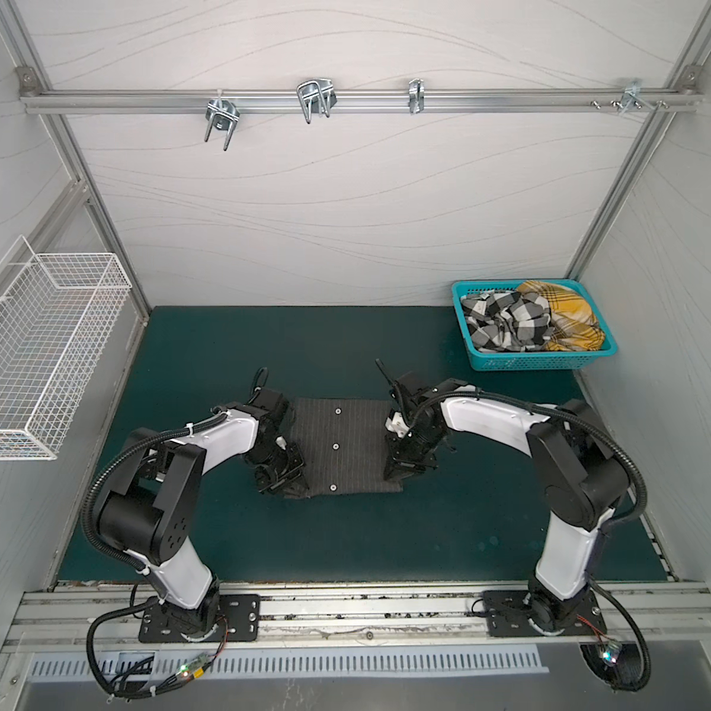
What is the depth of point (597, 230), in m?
1.060
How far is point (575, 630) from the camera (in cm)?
73.8
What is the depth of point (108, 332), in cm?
75.0
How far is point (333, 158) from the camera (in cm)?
93.7
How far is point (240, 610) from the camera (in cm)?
75.4
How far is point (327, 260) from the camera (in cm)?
115.5
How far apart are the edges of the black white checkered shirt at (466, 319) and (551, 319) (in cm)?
19.9
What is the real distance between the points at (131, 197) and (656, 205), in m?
1.153
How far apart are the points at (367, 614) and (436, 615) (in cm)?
12.1
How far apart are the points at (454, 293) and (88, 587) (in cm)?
102.6
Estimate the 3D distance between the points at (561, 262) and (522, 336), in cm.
28.0
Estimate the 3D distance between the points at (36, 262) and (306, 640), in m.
0.814
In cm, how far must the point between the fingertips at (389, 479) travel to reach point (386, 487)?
3.1
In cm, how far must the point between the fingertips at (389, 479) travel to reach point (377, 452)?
6.1
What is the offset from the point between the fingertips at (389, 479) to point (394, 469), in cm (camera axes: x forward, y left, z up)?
-8.2, 0.0, 4.4
